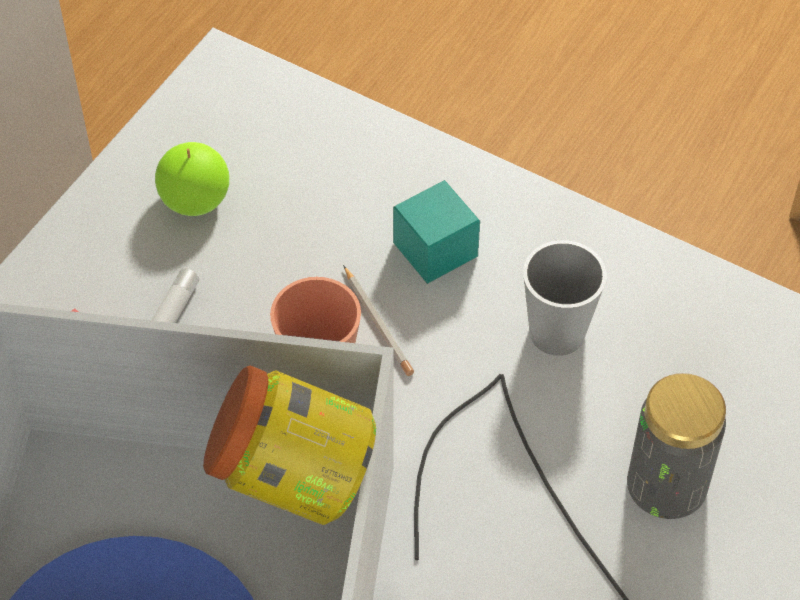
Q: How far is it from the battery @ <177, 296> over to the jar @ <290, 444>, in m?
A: 0.34m
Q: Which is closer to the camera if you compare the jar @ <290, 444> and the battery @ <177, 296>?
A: the jar
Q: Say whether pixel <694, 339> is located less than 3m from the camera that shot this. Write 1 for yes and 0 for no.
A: 1
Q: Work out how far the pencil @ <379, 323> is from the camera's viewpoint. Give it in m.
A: 1.53m
